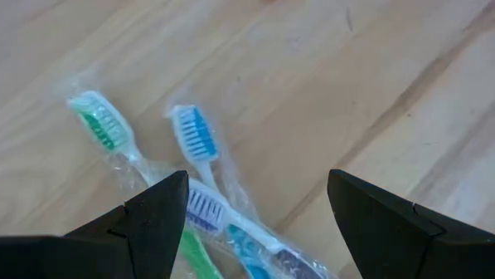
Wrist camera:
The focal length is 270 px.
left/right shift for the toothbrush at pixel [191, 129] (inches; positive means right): -1
